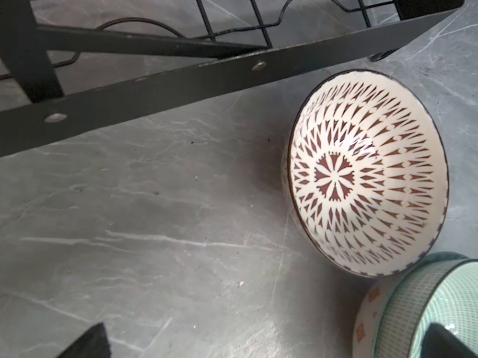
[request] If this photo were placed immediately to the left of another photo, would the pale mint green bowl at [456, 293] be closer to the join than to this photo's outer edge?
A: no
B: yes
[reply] B
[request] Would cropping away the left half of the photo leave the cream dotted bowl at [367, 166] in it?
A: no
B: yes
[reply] B
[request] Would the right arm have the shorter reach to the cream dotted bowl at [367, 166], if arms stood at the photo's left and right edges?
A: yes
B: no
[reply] A
